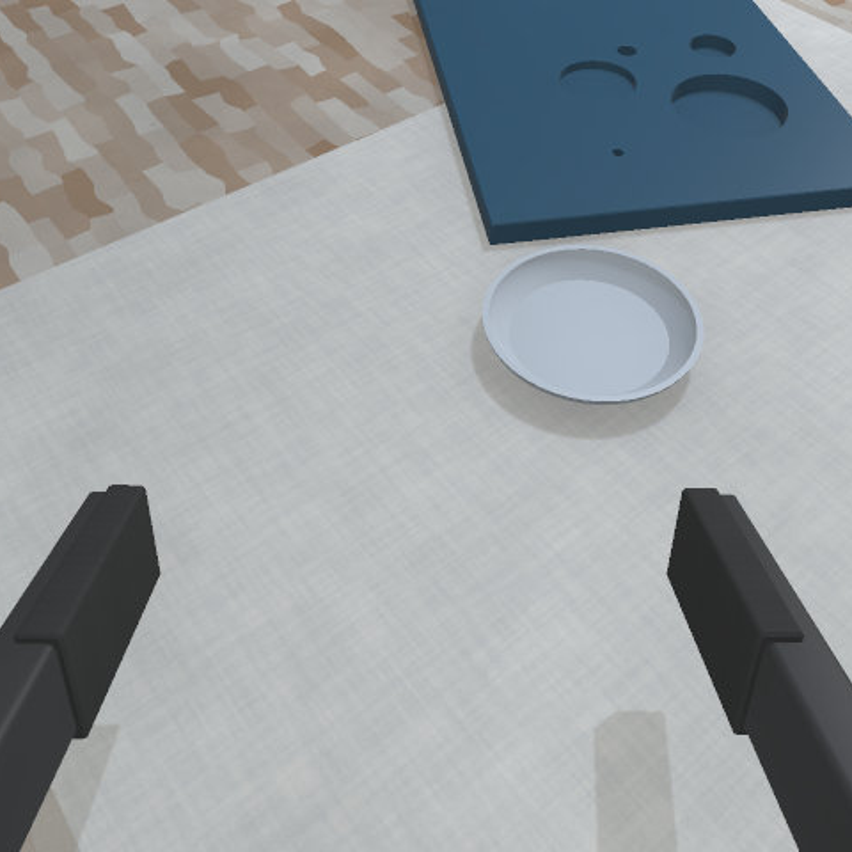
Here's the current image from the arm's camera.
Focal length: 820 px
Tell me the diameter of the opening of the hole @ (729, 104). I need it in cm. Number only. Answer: 4
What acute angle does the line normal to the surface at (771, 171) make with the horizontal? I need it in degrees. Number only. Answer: 90
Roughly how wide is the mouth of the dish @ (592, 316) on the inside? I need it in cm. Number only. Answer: 6
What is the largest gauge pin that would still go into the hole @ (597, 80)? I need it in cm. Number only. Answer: 3
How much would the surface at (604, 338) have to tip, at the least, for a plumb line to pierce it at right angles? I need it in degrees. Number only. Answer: 0
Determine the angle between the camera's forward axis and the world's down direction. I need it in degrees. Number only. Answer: 38
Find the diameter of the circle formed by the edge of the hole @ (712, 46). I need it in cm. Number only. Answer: 2
